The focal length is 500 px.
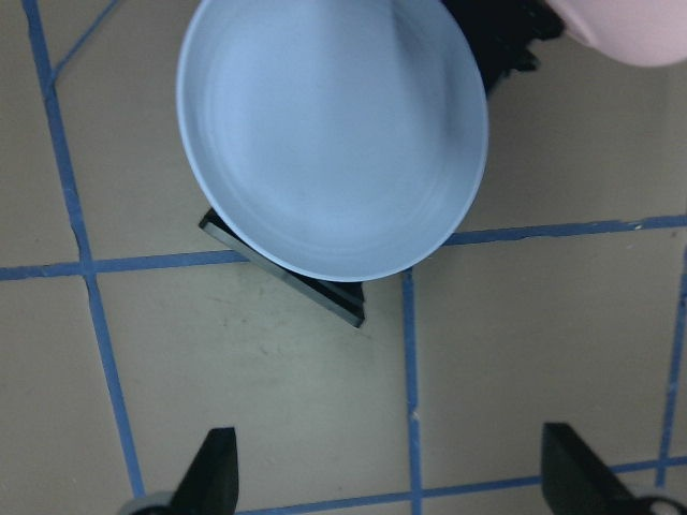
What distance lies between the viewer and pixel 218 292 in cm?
39.2

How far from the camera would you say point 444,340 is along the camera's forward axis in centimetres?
42.5

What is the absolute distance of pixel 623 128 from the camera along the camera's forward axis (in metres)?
0.380

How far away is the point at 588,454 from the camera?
0.393 feet

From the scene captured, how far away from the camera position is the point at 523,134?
0.374 meters

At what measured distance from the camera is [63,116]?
34.0 cm

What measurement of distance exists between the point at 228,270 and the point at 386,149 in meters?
0.152

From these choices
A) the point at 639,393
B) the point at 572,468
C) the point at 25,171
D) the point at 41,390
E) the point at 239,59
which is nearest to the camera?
the point at 572,468

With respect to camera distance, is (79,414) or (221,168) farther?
(79,414)

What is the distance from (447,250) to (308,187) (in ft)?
0.405

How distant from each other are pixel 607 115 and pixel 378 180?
18.1 cm

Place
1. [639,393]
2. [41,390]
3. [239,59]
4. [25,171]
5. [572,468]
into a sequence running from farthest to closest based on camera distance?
[639,393], [41,390], [25,171], [239,59], [572,468]

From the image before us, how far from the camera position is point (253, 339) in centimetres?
40.8

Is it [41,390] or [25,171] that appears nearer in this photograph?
[25,171]

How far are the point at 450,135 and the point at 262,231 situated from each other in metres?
0.144

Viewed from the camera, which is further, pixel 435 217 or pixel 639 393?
pixel 639 393

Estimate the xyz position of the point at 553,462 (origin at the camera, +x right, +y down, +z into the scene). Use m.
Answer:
(0.051, 0.053, 0.128)

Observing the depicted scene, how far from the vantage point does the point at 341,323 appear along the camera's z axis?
0.410 m

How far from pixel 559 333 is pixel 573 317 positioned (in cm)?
1.8

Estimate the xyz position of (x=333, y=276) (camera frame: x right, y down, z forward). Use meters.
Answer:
(-0.012, 0.013, 0.327)

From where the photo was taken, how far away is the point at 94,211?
363 mm

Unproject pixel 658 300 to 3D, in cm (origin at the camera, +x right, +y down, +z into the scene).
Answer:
(26.5, 3.9, 43.4)

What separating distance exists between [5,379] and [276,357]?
0.216 meters
